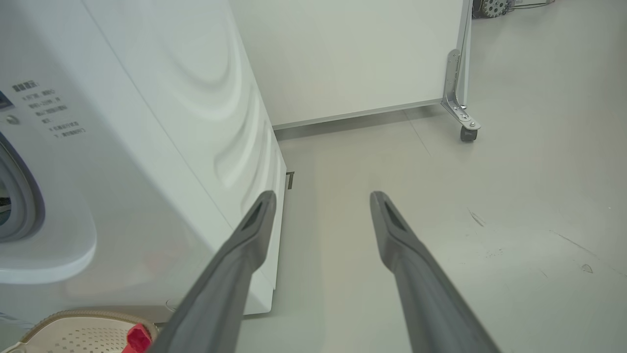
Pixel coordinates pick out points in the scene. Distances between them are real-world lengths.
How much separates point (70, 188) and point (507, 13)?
2.82 meters

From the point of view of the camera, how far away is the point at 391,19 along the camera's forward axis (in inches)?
26.01

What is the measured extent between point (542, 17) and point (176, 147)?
2543mm

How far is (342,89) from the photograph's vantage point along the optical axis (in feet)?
2.59

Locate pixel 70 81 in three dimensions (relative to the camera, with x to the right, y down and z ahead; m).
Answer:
(-0.168, -0.080, 0.161)

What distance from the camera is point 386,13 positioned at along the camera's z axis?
65.1 centimetres

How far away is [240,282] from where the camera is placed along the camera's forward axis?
70 mm

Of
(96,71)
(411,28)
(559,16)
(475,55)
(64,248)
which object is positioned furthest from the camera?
(559,16)

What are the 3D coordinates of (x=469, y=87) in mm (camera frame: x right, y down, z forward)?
(683, -463, 1008)

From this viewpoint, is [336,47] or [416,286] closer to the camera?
[416,286]

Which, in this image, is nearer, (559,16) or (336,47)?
(336,47)

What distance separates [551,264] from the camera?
43.5 centimetres

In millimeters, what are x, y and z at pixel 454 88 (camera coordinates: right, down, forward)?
(486, -359, 791)

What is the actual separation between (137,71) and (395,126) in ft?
2.75

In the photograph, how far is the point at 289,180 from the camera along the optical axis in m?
0.79

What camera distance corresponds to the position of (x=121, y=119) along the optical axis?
19.5 centimetres

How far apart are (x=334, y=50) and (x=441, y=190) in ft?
1.67

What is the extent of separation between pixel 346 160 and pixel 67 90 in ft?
2.30

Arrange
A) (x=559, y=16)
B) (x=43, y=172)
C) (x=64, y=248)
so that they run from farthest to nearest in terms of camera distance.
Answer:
(x=559, y=16) > (x=64, y=248) > (x=43, y=172)

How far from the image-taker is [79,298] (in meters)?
0.39

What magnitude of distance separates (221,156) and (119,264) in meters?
0.20

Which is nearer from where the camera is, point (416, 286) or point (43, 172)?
point (416, 286)

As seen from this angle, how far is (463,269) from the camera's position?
0.47 m
